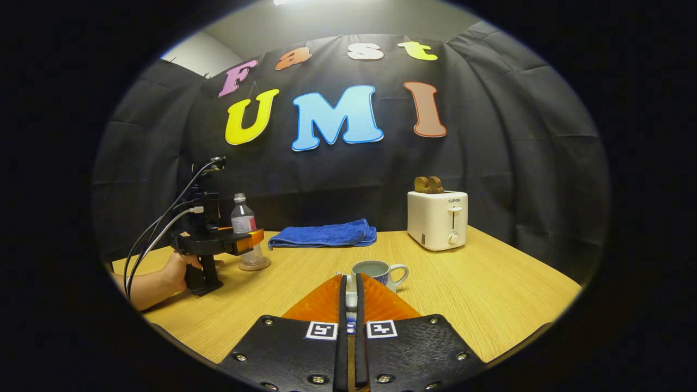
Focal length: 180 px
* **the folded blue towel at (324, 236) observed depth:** 21.1 in
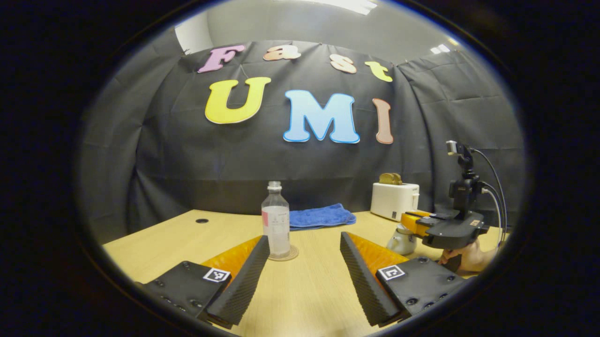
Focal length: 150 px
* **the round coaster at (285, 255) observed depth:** 12.8 in
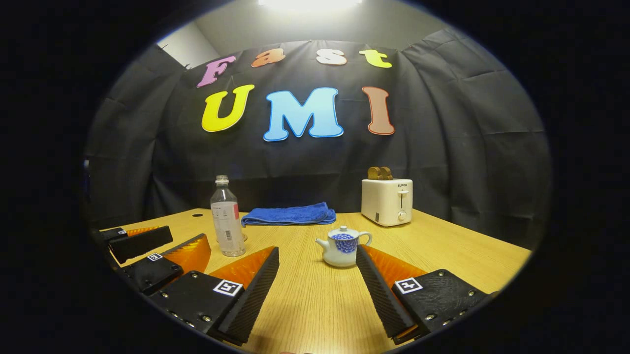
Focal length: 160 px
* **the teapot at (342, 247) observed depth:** 9.6 in
